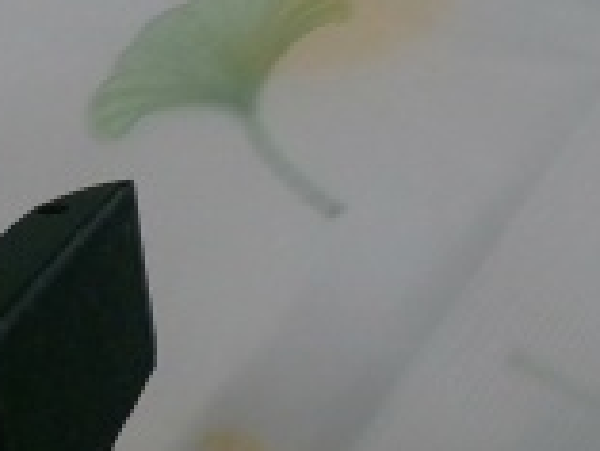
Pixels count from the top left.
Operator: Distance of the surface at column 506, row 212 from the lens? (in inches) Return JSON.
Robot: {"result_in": 6.3}
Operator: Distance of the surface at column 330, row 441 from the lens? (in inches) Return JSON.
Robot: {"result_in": 5.4}
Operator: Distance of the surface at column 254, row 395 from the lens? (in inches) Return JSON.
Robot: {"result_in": 5.6}
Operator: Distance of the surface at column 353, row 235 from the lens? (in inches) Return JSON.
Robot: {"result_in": 6.2}
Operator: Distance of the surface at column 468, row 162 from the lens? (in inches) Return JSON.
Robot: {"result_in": 6.5}
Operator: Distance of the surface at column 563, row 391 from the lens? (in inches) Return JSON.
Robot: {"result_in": 5.5}
